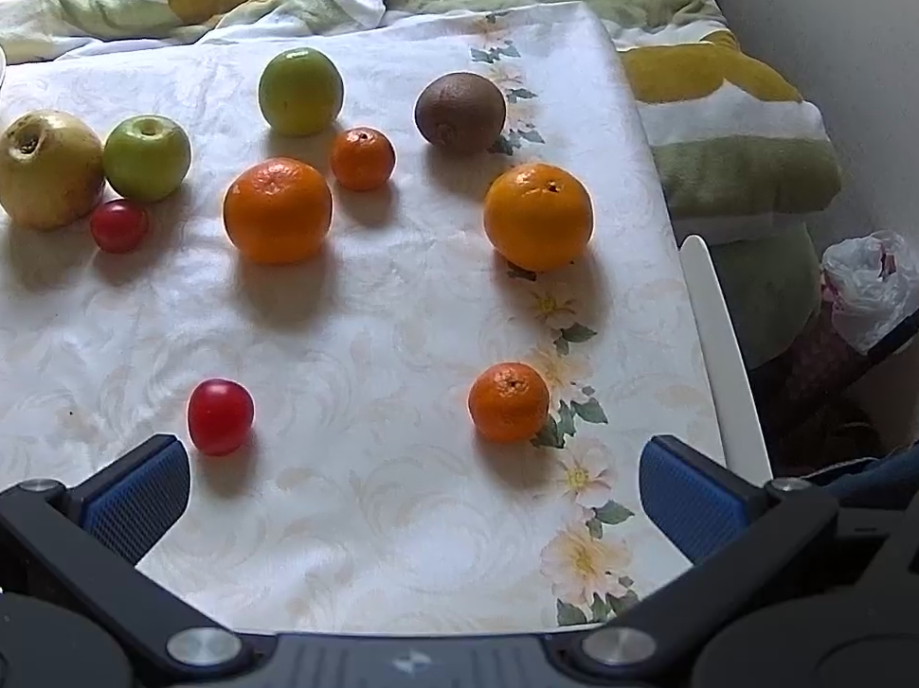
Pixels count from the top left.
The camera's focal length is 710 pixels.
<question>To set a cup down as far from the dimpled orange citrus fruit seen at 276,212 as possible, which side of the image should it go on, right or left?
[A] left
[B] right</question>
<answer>B</answer>
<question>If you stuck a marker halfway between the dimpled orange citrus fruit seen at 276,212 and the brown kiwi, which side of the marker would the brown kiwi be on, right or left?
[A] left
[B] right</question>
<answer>B</answer>
